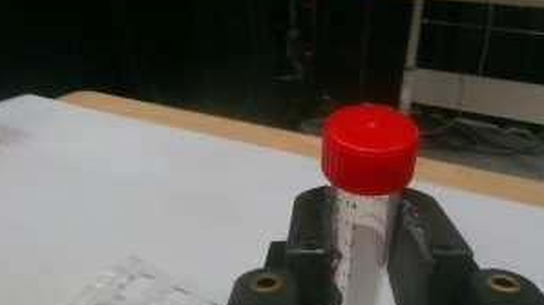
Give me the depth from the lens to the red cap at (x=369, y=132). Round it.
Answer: 7 cm
